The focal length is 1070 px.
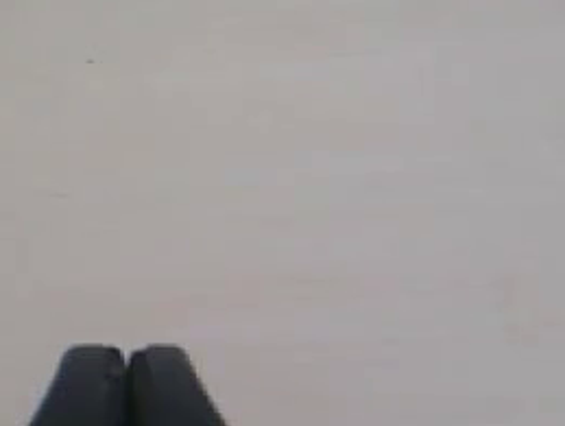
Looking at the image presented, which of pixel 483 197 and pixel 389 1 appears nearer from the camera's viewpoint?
pixel 483 197

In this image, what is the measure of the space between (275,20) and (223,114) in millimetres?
109

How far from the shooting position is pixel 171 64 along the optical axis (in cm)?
55.7

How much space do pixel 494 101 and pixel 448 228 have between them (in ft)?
0.373

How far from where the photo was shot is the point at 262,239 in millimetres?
441

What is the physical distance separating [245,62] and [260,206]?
0.129 meters

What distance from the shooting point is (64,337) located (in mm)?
386

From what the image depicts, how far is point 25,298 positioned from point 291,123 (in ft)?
0.561

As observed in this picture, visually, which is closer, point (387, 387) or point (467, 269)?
point (387, 387)

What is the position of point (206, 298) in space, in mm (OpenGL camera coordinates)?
(-29, -32, -410)

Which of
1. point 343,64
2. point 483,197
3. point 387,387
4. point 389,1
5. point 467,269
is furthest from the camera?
point 389,1

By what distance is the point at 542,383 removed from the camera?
0.391m

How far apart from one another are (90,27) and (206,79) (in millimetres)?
86

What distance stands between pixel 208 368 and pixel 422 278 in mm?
98

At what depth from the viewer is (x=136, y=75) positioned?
54.6 centimetres

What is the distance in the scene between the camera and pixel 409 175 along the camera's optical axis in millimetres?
487

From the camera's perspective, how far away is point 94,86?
533 millimetres

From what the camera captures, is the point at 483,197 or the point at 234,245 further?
the point at 483,197

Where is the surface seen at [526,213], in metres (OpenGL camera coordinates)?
(0.100, 0.001, -0.471)

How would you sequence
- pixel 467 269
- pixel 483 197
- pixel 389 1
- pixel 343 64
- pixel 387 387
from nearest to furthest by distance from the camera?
pixel 387 387 → pixel 467 269 → pixel 483 197 → pixel 343 64 → pixel 389 1

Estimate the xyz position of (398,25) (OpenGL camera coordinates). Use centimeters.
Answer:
(6.4, 10.5, -61.1)

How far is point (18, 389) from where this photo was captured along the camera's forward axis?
0.364 m

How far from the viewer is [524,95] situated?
1.824 ft
